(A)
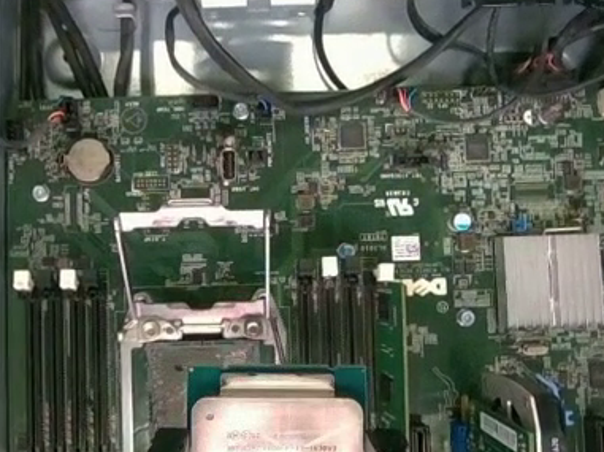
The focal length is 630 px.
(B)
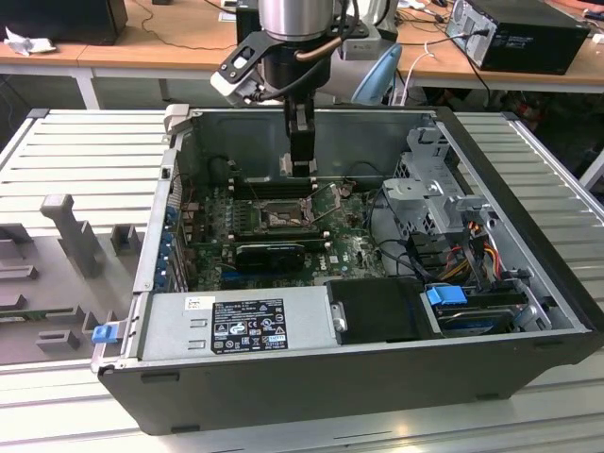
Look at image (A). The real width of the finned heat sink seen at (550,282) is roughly 4.6 centimetres.
